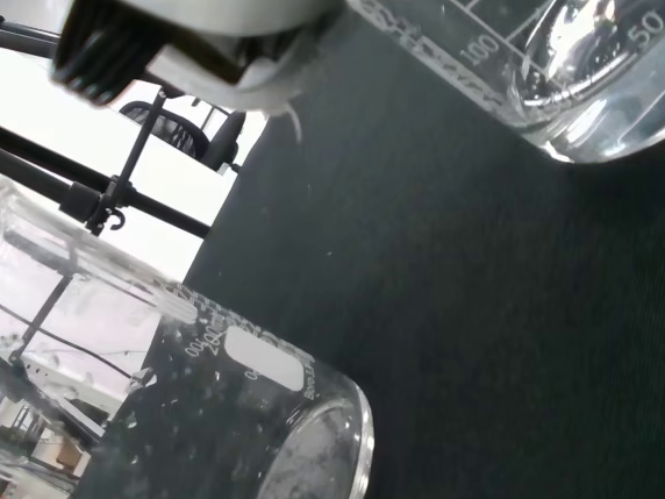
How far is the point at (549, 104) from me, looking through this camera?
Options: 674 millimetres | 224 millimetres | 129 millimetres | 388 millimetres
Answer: 129 millimetres
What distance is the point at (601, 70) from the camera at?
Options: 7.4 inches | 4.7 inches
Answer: 4.7 inches
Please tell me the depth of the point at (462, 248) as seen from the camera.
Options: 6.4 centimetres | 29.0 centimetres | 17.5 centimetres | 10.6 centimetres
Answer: 17.5 centimetres
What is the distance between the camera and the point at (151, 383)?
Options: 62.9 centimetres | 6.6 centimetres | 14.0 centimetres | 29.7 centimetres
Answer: 14.0 centimetres
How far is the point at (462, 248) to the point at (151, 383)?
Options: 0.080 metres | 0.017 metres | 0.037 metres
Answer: 0.080 metres
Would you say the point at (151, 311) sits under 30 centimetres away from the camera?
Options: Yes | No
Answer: Yes
